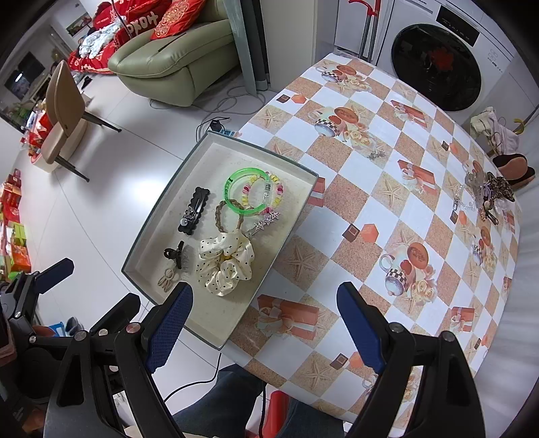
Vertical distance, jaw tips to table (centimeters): 17.7
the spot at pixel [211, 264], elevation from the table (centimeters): 2.9
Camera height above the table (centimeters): 31.0
